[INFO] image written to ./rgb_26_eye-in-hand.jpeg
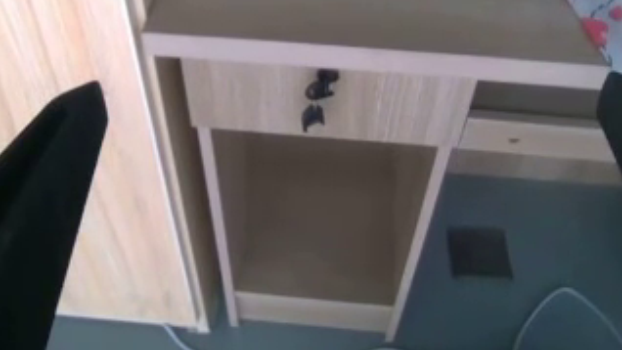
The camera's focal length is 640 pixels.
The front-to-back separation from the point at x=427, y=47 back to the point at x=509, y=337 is 50.0 cm.
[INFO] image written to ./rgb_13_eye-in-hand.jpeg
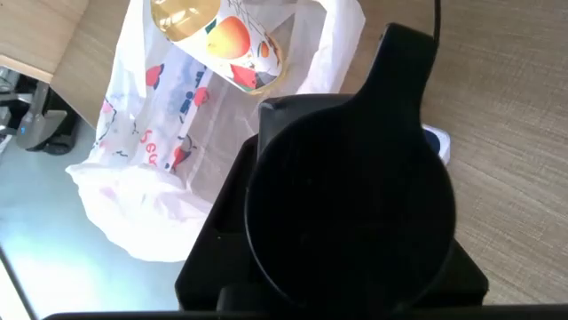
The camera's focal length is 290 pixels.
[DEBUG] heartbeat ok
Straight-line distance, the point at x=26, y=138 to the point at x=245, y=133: 177.1 cm.
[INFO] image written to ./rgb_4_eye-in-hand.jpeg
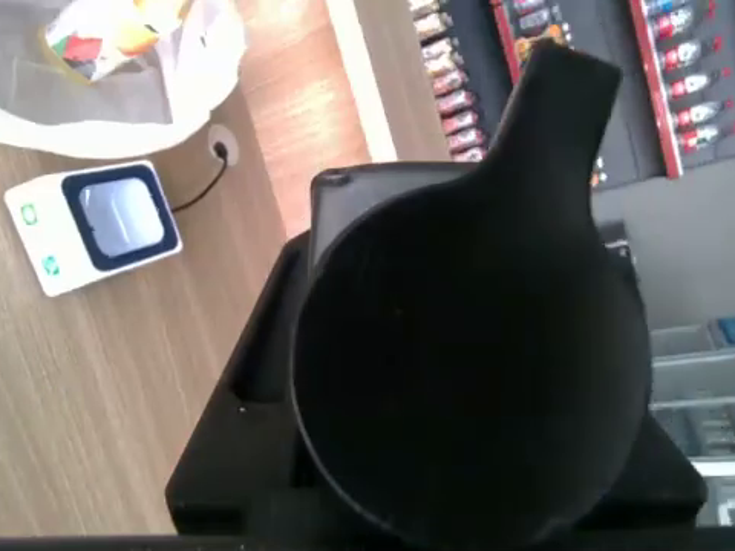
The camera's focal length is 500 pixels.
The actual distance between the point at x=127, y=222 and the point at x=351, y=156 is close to 24.9 cm.
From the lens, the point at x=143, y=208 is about 46.2 cm away.
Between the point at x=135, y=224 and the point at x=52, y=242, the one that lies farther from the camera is the point at x=135, y=224.
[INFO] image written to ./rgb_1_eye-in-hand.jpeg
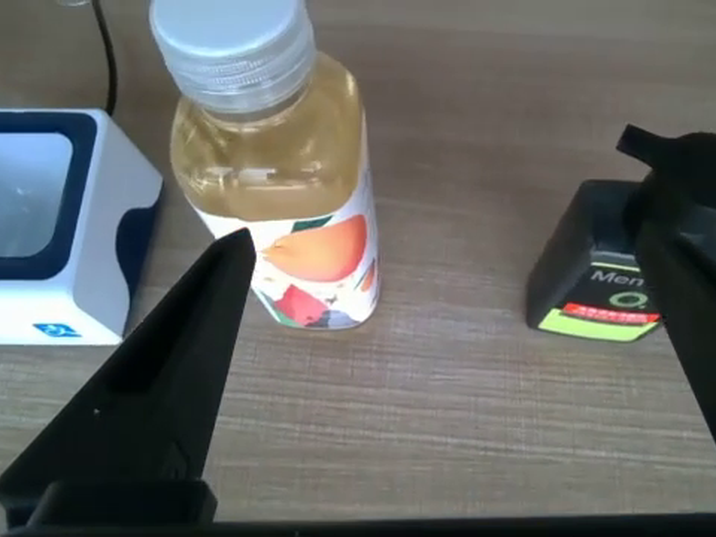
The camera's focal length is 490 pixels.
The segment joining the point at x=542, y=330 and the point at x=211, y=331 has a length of 23.0 cm.
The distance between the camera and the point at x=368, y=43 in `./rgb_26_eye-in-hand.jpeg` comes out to 54.2 cm.
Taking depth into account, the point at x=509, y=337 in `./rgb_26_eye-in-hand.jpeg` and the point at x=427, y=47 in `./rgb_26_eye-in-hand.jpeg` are 65.4 cm apart.
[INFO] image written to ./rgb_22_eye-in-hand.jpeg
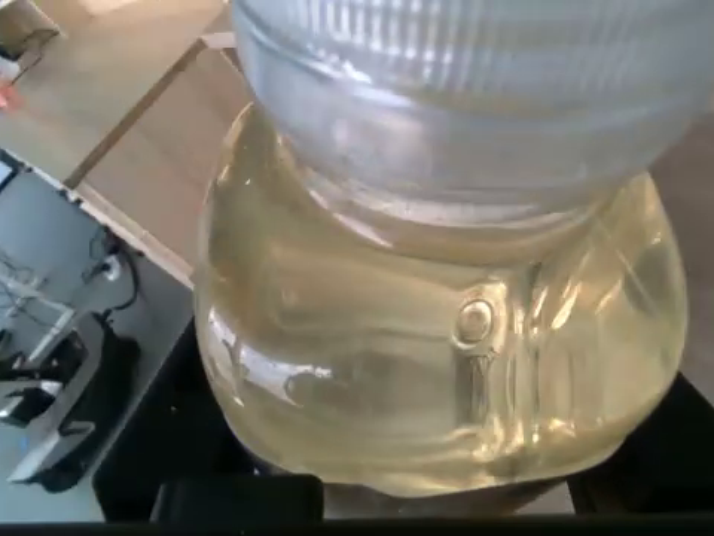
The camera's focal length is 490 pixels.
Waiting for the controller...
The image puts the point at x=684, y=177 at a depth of 45.1 cm.
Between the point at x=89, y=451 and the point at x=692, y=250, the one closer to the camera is the point at x=692, y=250.
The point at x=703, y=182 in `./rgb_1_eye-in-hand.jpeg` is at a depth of 15.5 cm.
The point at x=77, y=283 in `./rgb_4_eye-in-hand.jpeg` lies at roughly 40.5 cm from the camera.
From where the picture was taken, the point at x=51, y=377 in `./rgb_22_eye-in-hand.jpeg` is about 175.9 cm away.
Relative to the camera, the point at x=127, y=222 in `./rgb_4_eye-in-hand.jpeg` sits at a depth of 45.0 cm.
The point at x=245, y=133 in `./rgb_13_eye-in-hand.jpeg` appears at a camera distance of 35.1 cm.
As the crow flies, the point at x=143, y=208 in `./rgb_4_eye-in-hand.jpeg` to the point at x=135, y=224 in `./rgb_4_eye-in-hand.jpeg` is 1.7 cm.
